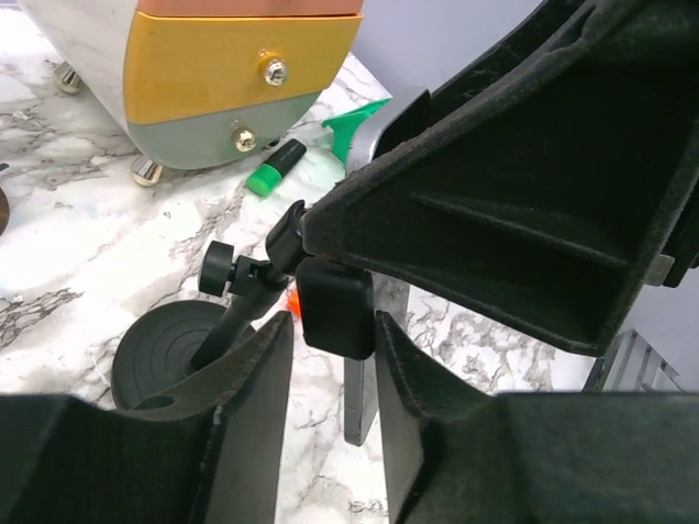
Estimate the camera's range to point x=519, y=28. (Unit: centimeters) 15.0 cm
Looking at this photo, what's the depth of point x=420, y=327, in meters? 0.459 m
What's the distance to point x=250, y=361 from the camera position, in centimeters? 9.7 cm
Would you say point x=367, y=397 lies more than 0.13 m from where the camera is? Yes
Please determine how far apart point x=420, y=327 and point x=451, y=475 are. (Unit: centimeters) 42.8 cm
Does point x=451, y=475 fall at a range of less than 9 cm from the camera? Yes
